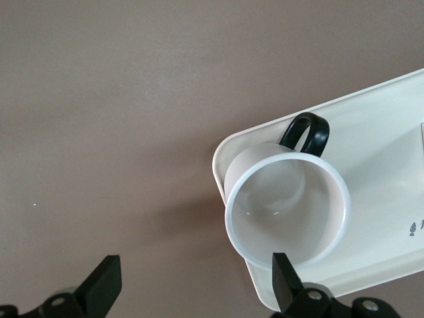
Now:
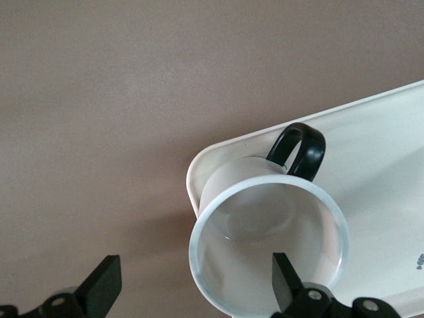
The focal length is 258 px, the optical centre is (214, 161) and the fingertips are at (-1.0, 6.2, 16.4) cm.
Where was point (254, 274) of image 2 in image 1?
[273, 240]
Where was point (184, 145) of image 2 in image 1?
[209, 135]
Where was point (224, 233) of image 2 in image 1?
[245, 209]
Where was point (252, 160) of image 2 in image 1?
[267, 145]
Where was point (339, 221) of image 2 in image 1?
[342, 188]
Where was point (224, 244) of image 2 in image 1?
[246, 219]
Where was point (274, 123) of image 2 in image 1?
[285, 114]
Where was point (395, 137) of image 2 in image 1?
[387, 122]
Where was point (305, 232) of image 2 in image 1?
[313, 202]
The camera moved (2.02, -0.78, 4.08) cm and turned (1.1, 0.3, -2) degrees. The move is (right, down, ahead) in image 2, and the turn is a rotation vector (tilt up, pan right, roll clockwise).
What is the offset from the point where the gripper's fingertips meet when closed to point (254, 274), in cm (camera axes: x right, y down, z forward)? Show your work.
Same point in image 1: (273, 240)
Lens distortion: small
With the camera's turn undone = (273, 240) rotated by (-1.1, -0.3, 2) degrees = (269, 247)
Disparity in y = 247 − 274 = -27 px
Pixels from centre = 247 − 161 = 86 px
Depth = (focal length × move down − pixels from centre × move ahead) ÷ disparity = (258 × (-0.78) − 86 × 4.08) ÷ (-27) = (-201.24 − 350.88) ÷ (-27) = -552.12 ÷ (-27) = 20.4 cm
Right of the camera = (x − centre x) × depth ÷ focal length = (254 − 214) × 20.4 ÷ 258 = 3.2 cm
Down from the camera = (y − centre y) × depth ÷ focal length = (274 − 161) × 20.4 ÷ 258 = 8.9 cm
From the fingertips = (right, down, depth) − fingertips = (3.2, 8.9, 20.4) − (-1.0, 6.2, 16.4) = (4.2, 2.7, 4.0) cm
Between the fingers? no
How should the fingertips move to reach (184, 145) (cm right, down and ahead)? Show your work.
Same point in image 1: (209, 135)
Lens distortion: small
With the camera's turn undone = (209, 135) rotated by (-1.1, -0.3, 2) degrees = (208, 140)
Disparity in x = 208 − 184 = 24 px
Pixels from centre = 208 − 214 = -6 px
Depth = (focal length × move right − pixels from centre × move ahead) ÷ disparity = (258 × 2.02 − (-6) × 4.08) ÷ 24 = (521.16 − (-24.48)) ÷ 24 = 545.64 ÷ 24 = 22.7 cm
Right of the camera = (x − centre x) × depth ÷ focal length = (184 − 214) × 22.7 ÷ 258 = -2.6 cm
Down from the camera = (y − centre y) × depth ÷ focal length = (145 − 161) × 22.7 ÷ 258 = -1.4 cm
From the fingertips = (right, down, depth) − fingertips = (-2.6, -1.4, 22.7) − (-1.0, 6.2, 16.4) = (-1.6, -7.6, 6.3) cm
Between the fingers? no
